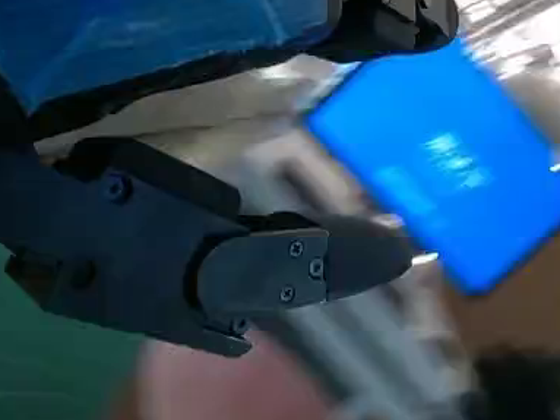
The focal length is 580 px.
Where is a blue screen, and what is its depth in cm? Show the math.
Pixel: (446, 183)
Opposite edges: (392, 211), (510, 98)
Size in the image = √((510 − 392)² + (211 − 98)²) = 163 px
Physical size ≈ 34.7 cm
Depth = focal length × physical size ÷ size in the image = 580 × 34.7 ÷ 163 = 123.5 cm
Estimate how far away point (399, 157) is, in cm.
119.3
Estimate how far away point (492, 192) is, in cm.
121.0
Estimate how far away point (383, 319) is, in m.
1.078
